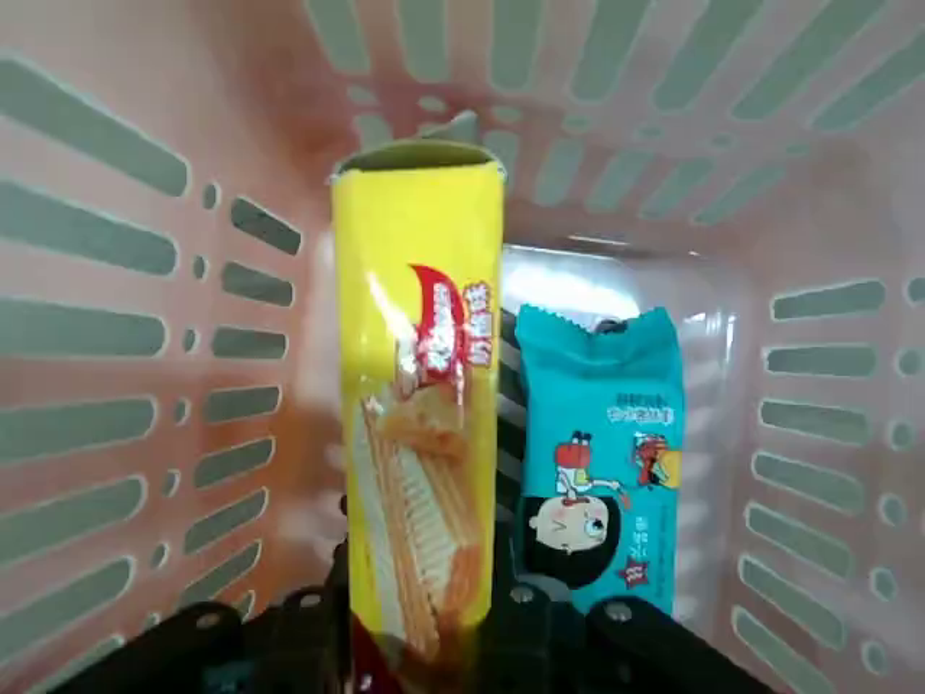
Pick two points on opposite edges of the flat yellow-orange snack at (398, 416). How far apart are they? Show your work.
True size ≈ 2.7 cm
Opposite edges: (341, 416), (496, 416)
Apparent size = 496 − 341 = 155 px
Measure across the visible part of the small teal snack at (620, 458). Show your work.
True size ≈ 4.6 cm
Opposite edges: (525, 458), (682, 459)
Apparent size = √((682 − 525)² + (459 − 458)²) = 157 px
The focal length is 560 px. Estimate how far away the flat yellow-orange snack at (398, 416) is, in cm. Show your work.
Distance from the camera = focal length × true size / apparent size = 560 × 2.7 / 155 = 9.8 cm
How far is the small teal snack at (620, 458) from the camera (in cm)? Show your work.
Distance from the camera = focal length × true size / apparent size = 560 × 4.6 / 157 = 16.4 cm
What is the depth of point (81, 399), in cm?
9.7
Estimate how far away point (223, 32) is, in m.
0.101
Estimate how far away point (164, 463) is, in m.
0.124
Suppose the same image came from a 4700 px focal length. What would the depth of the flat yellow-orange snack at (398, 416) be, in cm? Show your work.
Distance from the camera = focal length × true size / apparent size = 4700 × 2.7 / 155 = 81.9 cm
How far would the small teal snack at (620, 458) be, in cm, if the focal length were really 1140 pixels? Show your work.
Distance from the camera = focal length × true size / apparent size = 1140 × 4.6 / 157 = 33.4 cm
